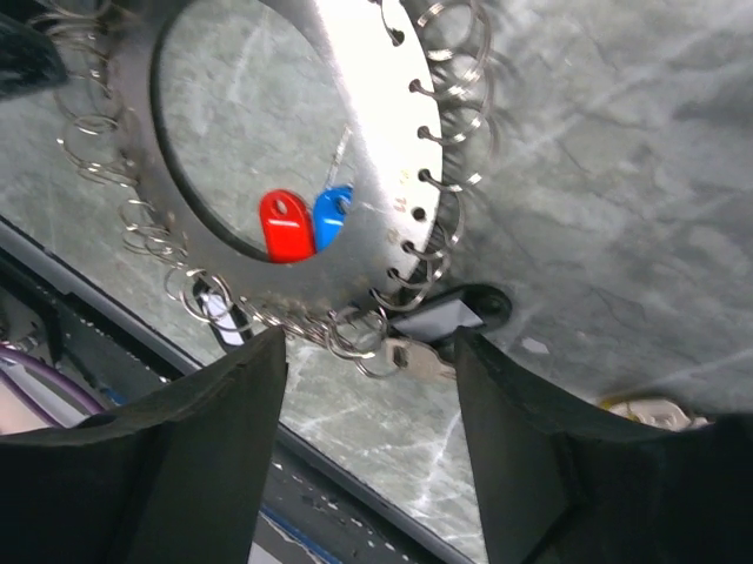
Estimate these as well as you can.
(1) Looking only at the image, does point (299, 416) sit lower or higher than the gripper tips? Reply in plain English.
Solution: In the image, point (299, 416) appears lower than the gripper tips.
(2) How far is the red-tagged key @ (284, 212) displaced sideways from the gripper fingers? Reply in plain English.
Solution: Lining my fingers up with the red-tagged key @ (284, 212) takes a sideways move of 3.1 cm to the left.
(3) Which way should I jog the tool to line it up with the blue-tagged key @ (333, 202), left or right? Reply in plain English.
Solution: The blue-tagged key @ (333, 202) lies to the gripper's left.
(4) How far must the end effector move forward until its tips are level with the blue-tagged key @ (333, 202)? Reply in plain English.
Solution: The along-axis distance from the fingertips to the blue-tagged key @ (333, 202) works out to 3.4 cm.
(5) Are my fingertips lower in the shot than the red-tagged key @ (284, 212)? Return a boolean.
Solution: True.
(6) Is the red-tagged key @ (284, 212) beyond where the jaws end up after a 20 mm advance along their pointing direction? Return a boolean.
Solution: True
